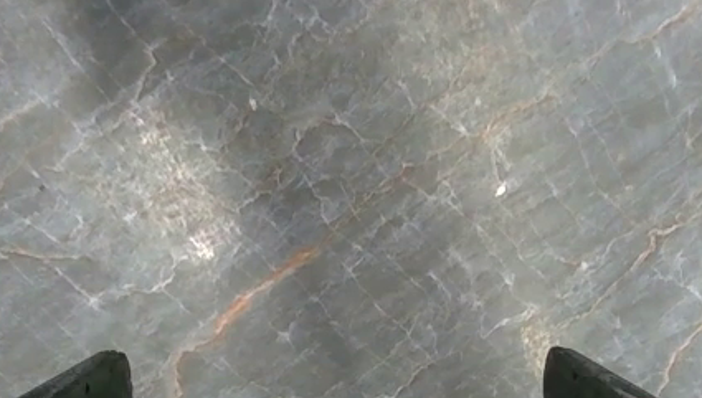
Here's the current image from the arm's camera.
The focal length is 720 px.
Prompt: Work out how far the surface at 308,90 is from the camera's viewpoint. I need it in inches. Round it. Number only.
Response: 10

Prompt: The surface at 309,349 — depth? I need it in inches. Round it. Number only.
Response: 12

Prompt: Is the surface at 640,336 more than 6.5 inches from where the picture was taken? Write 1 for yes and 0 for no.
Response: 1

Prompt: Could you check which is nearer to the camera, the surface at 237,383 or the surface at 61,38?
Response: surface at 61,38

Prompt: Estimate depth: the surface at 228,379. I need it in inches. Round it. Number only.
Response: 12

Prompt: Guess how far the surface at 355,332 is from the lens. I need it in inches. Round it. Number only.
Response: 12

